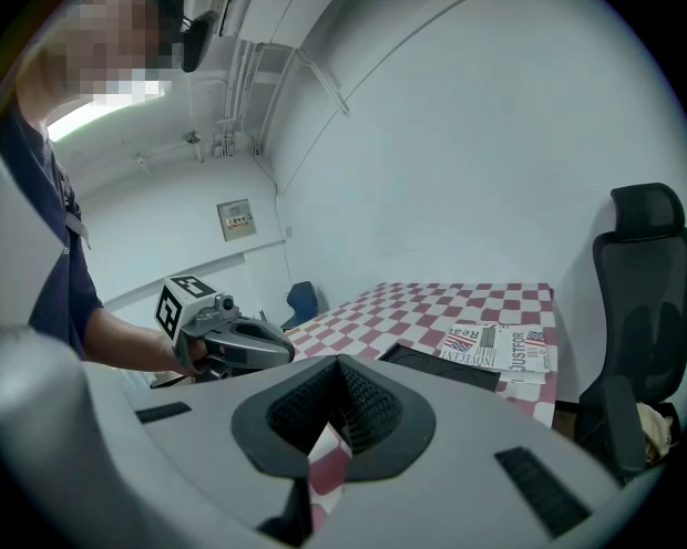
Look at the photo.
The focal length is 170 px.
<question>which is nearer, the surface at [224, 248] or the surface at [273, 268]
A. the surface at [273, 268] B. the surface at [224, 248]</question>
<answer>B.</answer>
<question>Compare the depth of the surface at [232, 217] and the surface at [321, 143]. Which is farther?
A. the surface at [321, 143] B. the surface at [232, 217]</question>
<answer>B.</answer>
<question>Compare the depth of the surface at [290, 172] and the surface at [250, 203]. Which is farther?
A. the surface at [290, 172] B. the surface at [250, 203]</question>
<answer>B.</answer>
